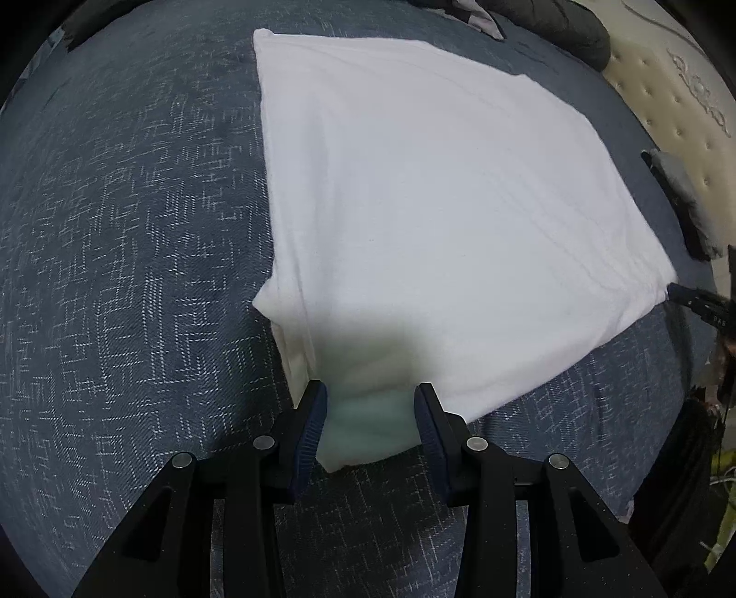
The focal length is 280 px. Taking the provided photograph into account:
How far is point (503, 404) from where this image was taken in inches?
5.07

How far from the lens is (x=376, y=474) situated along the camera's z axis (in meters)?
0.11

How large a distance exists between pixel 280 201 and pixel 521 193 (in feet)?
0.52

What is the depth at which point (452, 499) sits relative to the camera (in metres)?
0.06

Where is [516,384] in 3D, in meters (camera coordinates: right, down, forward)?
(0.077, 0.037, 0.131)

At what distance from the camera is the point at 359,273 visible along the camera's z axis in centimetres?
12.6

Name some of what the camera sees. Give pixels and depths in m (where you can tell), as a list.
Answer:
- white shirt (437, 221): 0.142 m
- bed (129, 229)

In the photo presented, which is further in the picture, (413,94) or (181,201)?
(413,94)

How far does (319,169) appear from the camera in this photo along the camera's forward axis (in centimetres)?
13.3

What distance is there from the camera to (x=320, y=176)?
132 millimetres

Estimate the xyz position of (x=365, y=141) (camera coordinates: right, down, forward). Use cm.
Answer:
(-0.3, -10.0, 14.4)

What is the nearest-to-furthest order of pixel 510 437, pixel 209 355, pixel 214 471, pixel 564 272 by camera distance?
pixel 214 471 < pixel 209 355 < pixel 510 437 < pixel 564 272

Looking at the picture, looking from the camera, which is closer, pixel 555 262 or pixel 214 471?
pixel 214 471

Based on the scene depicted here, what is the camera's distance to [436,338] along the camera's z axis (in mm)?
127

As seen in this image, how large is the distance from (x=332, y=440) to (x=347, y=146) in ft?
0.49

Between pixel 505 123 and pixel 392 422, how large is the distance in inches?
9.84

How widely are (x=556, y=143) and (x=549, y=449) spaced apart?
284mm

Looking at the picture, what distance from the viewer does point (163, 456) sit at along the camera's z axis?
86 mm
